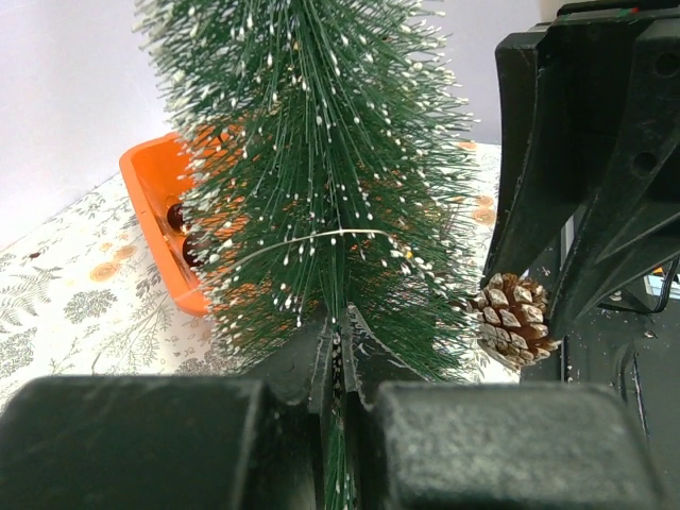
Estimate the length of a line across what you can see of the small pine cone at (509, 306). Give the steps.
Real size ≈ 4.2 cm
Opposite edges: (500, 274), (526, 365)
Size in pixels = √((526 − 500)² + (365 − 274)²) = 95 px
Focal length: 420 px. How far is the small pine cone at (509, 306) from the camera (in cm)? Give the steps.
Depth = focal length × real size ÷ size in pixels = 420 × 4.2 ÷ 95 = 18.6 cm
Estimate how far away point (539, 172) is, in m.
0.186
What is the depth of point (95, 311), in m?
0.494
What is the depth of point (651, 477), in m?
0.029
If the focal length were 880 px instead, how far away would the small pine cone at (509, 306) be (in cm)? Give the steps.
Depth = focal length × real size ÷ size in pixels = 880 × 4.2 ÷ 95 = 38.9 cm
